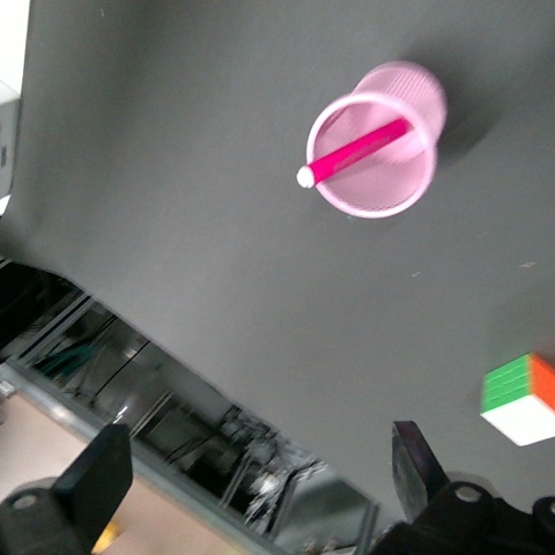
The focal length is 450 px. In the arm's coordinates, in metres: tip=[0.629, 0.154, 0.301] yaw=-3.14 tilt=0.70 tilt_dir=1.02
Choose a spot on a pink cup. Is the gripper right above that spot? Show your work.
Pink cup: at (380, 174)
Spot straight below the gripper: (407, 176)
Error right in the picture ~ -0.024 m
Error up in the picture ~ -0.010 m
Picture right, in the arm's axes = (cos(yaw), sin(yaw)) = (cos(-3.14), sin(-3.14)) = (-1.000, -0.002)
Picture up, in the arm's axes = (-sin(yaw), cos(yaw)) = (0.002, -1.000)
Move = error right * picture right + error up * picture up = -0.024 * (-1.000, -0.002) + (-0.010) * (0.002, -1.000) = (0.024, 0.010) m
Goal = tip + move = (0.629, 0.154) + (0.024, 0.010) = (0.653, 0.164) m
Distance to move = sqrt(0.024**2 + 0.010**2) = 0.026 m
Lined up (within 0.02 m)? 0.026 >= 0.02, so no
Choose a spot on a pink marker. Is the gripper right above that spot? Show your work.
Pink marker: at (357, 154)
Spot straight below the gripper: (407, 176)
Error right in the picture ~ -0.032 m
Error up in the picture ~ 0.025 m
Picture right, in the arm's axes = (cos(yaw), sin(yaw)) = (cos(-3.14), sin(-3.14)) = (-1.000, -0.002)
Picture up, in the arm's axes = (-sin(yaw), cos(yaw)) = (0.002, -1.000)
Move = error right * picture right + error up * picture up = -0.032 * (-1.000, -0.002) + 0.025 * (0.002, -1.000) = (0.032, -0.025) m
Goal = tip + move = (0.629, 0.154) + (0.032, -0.025) = (0.661, 0.129) m
Distance to move = sqrt(0.032**2 + (-0.025)**2) = 0.041 m
Lined up (within 0.02 m)? 0.041 >= 0.02, so no
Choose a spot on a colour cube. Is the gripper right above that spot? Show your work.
Colour cube: at (530, 399)
Spot straight below the gripper: (407, 176)
Error right in the picture ~ 0.149 m
Error up in the picture ~ -0.212 m
Picture right, in the arm's axes = (cos(yaw), sin(yaw)) = (cos(-3.14), sin(-3.14)) = (-1.000, -0.002)
Picture up, in the arm's axes = (-sin(yaw), cos(yaw)) = (0.002, -1.000)
Move = error right * picture right + error up * picture up = 0.149 * (-1.000, -0.002) + (-0.212) * (0.002, -1.000) = (-0.149, 0.212) m
Goal = tip + move = (0.629, 0.154) + (-0.149, 0.212) = (0.480, 0.366) m
Distance to move = sqrt((-0.149)**2 + 0.212**2) = 0.259 m
Lined up (within 0.02 m)? 0.259 >= 0.02, so no
